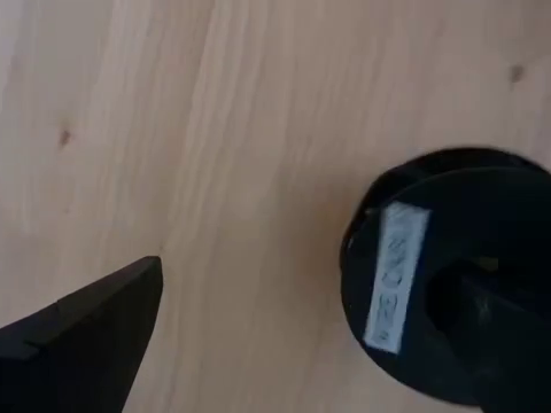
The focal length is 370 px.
Tell me which of pixel 249,367 and pixel 511,334 is more distant from the lens. Return JSON. -> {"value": "pixel 249,367"}
What distance is there between pixel 511,334 and pixel 286,381? I need it in inches. Return JSON. -> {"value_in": 3.4}
What's the depth of pixel 286,381 in this frame? I need it in inches. Return JSON. -> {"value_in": 5.5}
Need depth of pixel 300,368 from the camera. I need it in inches. Return JSON. -> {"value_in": 5.4}
Distance from pixel 499,215 to pixel 300,368? I need it in inches. Return JSON. -> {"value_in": 3.4}
When you look at this photo, can you tell me which of the two, pixel 24,203 or pixel 499,215, is positioned farther away from the camera that took it? Return JSON. -> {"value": "pixel 24,203"}
how far away is pixel 193,289 from the camera in this shot
I need it in inches. Return JSON. -> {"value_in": 5.7}
